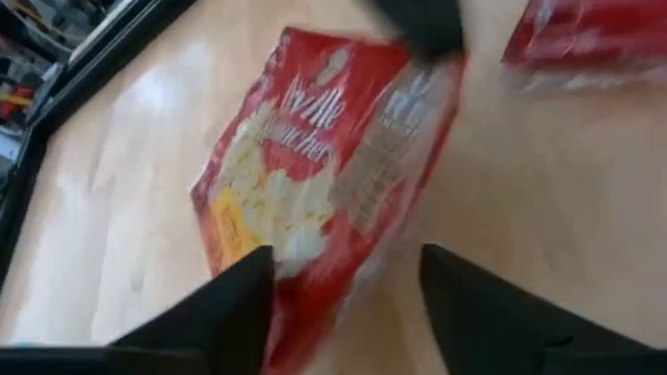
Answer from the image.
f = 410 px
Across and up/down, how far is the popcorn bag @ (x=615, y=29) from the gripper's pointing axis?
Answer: Right: 79 millimeters and up: 61 millimeters.
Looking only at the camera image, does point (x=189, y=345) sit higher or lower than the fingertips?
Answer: Lower.
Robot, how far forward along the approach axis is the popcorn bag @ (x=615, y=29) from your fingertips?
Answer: Approx. 34 millimeters.
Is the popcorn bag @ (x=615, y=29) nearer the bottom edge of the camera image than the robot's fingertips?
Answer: No.
